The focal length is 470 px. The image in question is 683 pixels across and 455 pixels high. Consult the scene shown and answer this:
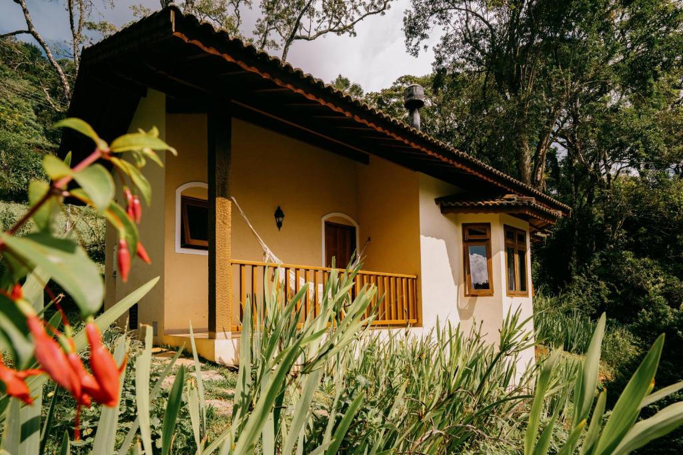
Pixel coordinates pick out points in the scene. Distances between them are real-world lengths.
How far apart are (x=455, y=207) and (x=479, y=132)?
10.1 m

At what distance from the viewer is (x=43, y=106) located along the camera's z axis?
19.5 m

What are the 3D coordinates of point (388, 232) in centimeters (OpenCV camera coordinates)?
(88, 9, 881)

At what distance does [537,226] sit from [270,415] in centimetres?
1227

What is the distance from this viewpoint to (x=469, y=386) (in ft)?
7.34

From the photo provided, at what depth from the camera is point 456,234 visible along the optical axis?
932 centimetres

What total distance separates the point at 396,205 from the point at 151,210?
166 inches

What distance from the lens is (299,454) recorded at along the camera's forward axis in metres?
1.16

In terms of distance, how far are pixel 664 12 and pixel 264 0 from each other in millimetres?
15128

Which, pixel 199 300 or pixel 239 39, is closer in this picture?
pixel 239 39

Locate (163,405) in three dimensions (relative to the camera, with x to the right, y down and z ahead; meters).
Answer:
(-1.14, 1.14, 3.04)

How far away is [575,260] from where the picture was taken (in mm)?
18172

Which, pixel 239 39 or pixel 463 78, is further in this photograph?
pixel 463 78

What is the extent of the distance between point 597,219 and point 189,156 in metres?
16.7

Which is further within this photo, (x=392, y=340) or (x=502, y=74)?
(x=502, y=74)

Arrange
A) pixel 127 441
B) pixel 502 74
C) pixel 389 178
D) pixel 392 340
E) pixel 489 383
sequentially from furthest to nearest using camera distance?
pixel 502 74 > pixel 389 178 > pixel 392 340 > pixel 489 383 > pixel 127 441

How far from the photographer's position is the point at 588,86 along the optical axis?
57.9 feet

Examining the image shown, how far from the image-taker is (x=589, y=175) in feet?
62.3

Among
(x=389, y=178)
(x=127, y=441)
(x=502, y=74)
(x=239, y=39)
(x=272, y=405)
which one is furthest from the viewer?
(x=502, y=74)

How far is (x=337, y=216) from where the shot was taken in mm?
9141

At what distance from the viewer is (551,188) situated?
2167cm

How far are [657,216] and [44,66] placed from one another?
977 inches

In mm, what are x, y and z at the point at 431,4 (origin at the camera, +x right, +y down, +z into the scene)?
(3728, -9259, 19641)
